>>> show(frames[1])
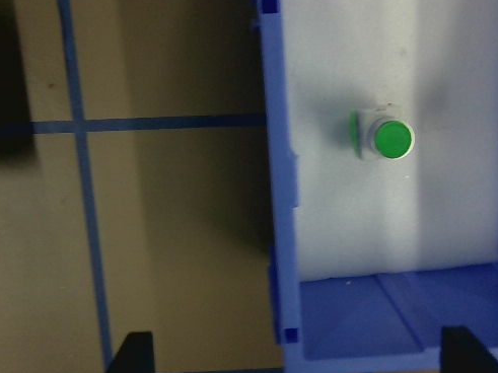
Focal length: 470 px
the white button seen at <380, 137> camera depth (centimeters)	31.7
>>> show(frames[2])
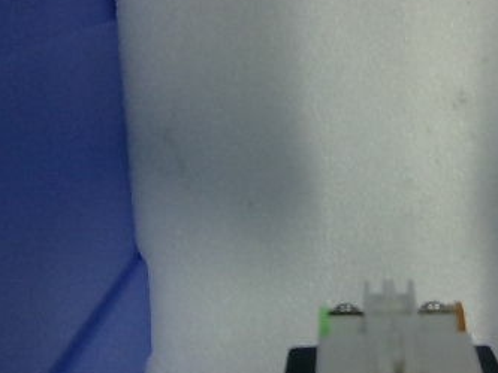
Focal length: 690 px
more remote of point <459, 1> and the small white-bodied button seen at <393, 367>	point <459, 1>
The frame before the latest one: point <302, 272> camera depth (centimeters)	41.6
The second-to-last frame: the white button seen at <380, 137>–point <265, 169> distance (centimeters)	11.1
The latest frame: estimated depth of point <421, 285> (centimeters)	22.3
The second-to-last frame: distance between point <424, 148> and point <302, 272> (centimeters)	14.9
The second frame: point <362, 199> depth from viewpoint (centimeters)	21.6
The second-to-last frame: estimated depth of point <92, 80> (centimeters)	37.5
